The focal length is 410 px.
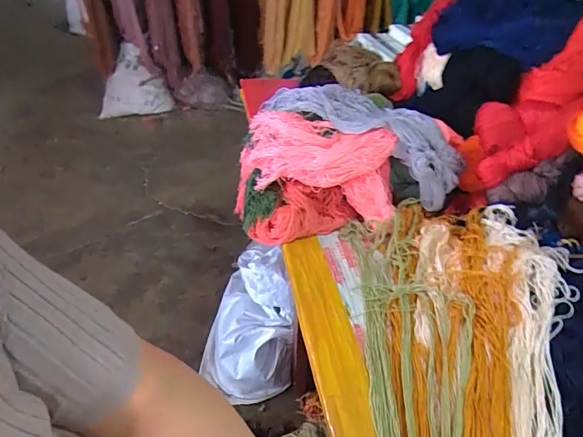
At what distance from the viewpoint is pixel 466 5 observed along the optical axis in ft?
2.73

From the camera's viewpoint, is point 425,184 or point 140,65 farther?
point 140,65

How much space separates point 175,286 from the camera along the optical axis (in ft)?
4.58

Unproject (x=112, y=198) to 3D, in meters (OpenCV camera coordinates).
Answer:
(-0.817, -0.089, 1.921)

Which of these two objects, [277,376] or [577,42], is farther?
[277,376]

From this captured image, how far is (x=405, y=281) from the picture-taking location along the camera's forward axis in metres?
0.61

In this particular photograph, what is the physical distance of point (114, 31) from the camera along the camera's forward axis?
224.5 cm

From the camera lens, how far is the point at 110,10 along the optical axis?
2198 mm

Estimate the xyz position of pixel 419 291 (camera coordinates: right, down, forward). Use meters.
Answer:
(0.186, 0.106, 0.584)

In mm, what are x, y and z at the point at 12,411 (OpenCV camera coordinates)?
(-143, 99, 217)

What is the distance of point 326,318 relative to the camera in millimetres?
574

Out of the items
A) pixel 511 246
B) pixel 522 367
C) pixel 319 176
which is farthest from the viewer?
pixel 319 176

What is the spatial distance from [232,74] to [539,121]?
2.14 metres

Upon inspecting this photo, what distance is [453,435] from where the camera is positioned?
40.8cm

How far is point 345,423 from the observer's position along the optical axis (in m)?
0.45

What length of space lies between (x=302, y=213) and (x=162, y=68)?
7.133ft

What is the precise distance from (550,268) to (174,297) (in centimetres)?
115.1

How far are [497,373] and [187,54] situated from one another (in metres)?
2.18

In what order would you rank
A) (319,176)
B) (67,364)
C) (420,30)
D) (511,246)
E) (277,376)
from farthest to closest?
(277,376), (420,30), (319,176), (511,246), (67,364)

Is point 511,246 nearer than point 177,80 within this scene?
Yes

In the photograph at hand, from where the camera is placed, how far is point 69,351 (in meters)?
0.27

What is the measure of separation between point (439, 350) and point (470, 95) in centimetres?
59.5

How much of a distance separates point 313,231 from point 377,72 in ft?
1.57
